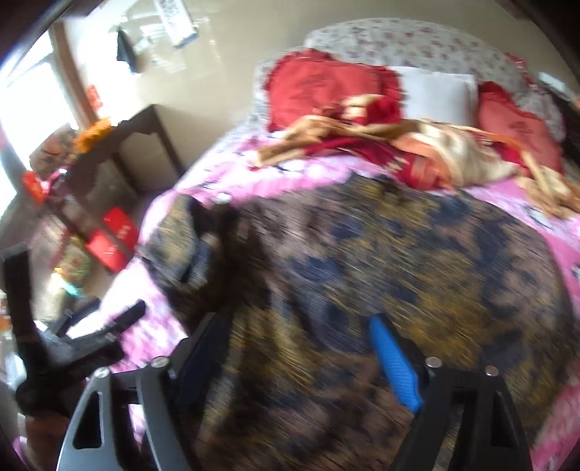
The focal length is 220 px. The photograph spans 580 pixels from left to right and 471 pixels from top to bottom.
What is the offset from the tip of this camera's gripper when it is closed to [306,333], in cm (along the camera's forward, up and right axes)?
(7.7, -3.7, 1.3)

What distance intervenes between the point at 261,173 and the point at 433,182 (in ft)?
0.797

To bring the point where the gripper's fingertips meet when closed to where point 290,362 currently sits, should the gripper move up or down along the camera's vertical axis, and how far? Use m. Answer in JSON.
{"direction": "down", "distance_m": 0.063}

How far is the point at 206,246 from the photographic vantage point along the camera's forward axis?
9.01 inches

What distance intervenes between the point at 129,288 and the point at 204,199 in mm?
198

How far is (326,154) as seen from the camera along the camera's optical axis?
0.955 ft

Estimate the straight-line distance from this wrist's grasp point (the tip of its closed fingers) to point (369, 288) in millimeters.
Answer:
103

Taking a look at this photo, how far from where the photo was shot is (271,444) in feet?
0.482

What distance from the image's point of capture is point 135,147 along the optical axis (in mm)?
1410

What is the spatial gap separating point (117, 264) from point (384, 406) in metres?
1.606

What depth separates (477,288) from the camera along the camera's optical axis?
15.4cm

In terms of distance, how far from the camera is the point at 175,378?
0.198ft

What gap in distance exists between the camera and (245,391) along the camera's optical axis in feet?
0.592

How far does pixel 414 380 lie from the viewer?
6.0 cm

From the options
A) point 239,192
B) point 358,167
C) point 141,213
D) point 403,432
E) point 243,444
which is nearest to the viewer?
point 403,432

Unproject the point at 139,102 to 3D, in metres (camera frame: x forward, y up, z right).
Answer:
(1.068, 1.152, -1.138)

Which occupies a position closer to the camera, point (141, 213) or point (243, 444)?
point (243, 444)

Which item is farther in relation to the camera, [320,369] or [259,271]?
[259,271]

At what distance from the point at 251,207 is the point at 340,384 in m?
0.201

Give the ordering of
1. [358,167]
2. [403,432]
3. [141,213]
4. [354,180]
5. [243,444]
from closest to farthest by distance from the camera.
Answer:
[403,432], [243,444], [354,180], [358,167], [141,213]

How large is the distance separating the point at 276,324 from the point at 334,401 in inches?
3.77

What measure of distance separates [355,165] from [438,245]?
155 millimetres

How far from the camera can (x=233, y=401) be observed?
6.77 inches

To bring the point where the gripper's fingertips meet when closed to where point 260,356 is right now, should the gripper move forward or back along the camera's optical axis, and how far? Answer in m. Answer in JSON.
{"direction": "forward", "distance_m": 0.073}

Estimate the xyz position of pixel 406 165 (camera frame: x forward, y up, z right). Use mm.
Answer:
(251, 122, 151)

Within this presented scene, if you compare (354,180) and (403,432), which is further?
(354,180)

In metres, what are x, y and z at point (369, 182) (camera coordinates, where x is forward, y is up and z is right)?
(0.219, 0.079, 0.082)
